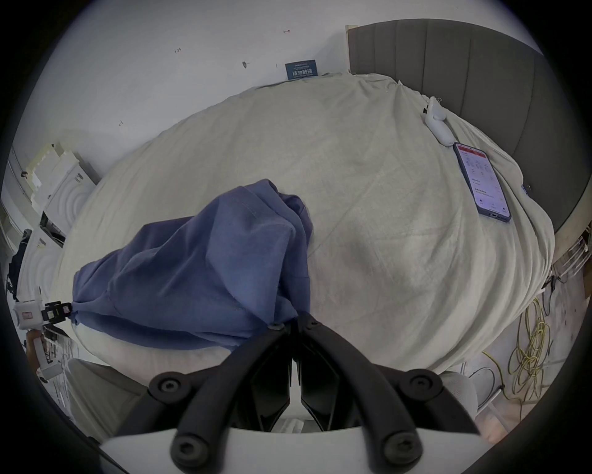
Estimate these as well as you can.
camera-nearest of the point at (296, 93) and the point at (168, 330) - the point at (168, 330)
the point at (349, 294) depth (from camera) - 13.9 cm
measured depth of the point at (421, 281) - 12.7 cm
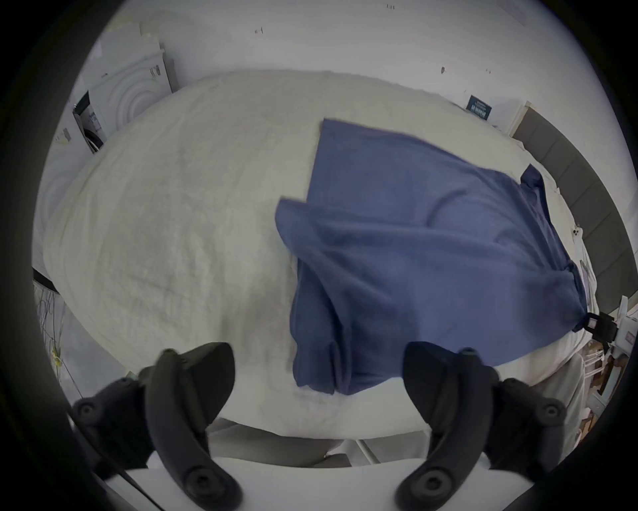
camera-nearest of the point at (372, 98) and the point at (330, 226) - the point at (330, 226)
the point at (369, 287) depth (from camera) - 13.7 cm
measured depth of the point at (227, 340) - 12.2 cm
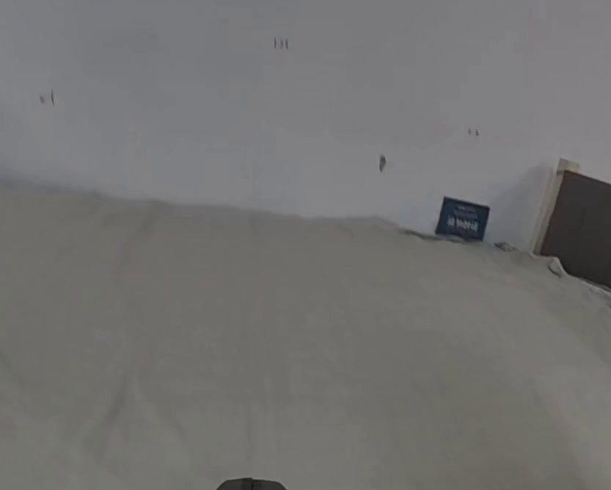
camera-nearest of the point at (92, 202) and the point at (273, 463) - the point at (273, 463)
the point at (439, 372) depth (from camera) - 48.0 cm
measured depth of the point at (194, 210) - 96.6 cm
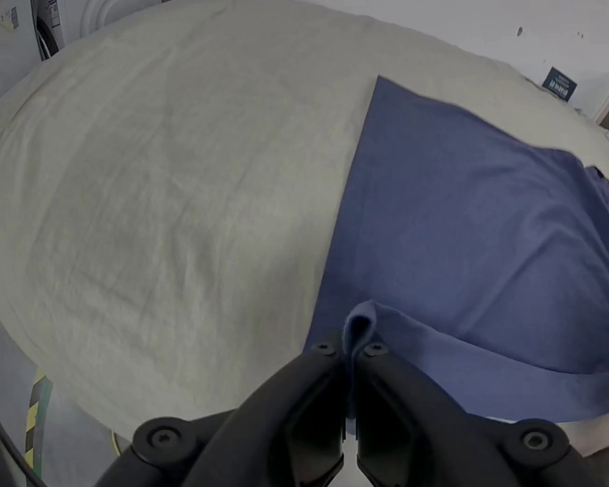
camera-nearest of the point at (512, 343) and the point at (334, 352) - the point at (334, 352)
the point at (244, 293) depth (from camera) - 18.3 cm
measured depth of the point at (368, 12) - 73.5 cm
